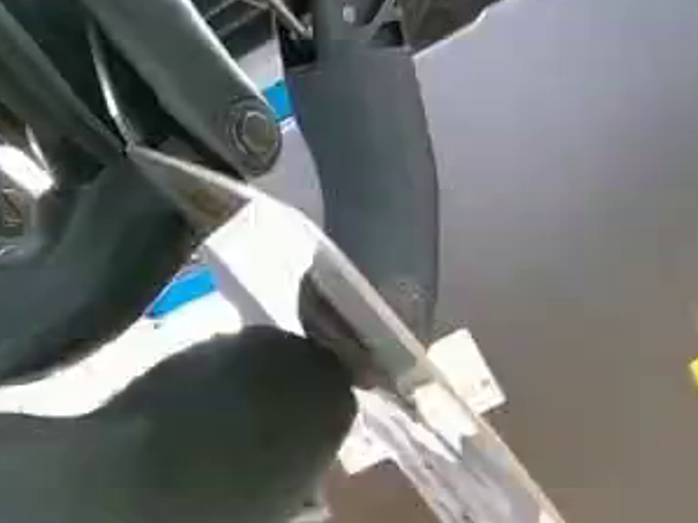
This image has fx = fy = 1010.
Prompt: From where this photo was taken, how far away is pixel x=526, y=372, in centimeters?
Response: 33.2

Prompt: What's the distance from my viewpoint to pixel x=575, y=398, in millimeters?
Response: 328

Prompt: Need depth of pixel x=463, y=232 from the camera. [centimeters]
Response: 33.7

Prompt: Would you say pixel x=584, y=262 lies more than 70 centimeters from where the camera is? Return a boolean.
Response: False

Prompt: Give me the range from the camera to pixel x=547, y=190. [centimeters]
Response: 32.8

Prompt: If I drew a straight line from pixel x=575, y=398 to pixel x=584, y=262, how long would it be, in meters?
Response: 0.044

